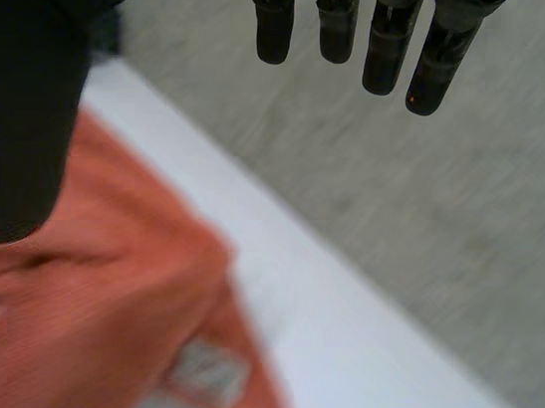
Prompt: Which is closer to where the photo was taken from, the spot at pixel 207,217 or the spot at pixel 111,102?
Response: The spot at pixel 207,217.

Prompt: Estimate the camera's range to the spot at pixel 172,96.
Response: 29.3 inches.

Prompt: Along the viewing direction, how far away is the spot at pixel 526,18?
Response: 20.3 inches.

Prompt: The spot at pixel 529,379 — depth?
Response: 22.9 inches.

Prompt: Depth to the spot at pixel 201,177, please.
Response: 22.3 inches.

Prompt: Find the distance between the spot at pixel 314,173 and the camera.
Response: 26.0 inches.

